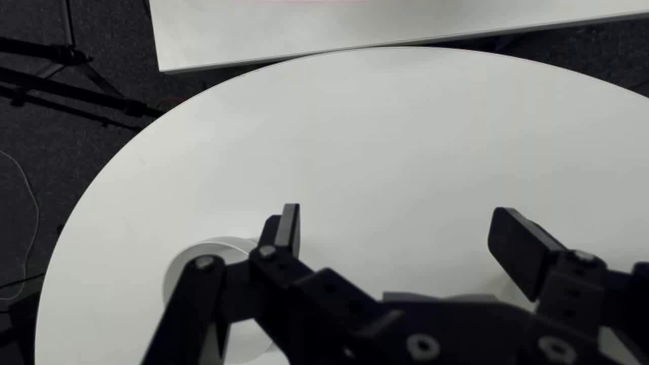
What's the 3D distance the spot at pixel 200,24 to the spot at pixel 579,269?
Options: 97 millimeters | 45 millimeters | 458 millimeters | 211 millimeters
458 millimeters

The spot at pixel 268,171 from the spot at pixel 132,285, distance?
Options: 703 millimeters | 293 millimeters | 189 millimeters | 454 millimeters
293 millimeters

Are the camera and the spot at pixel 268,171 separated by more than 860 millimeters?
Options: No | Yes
No

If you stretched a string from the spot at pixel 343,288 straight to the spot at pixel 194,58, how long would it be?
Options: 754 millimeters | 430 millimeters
430 millimeters

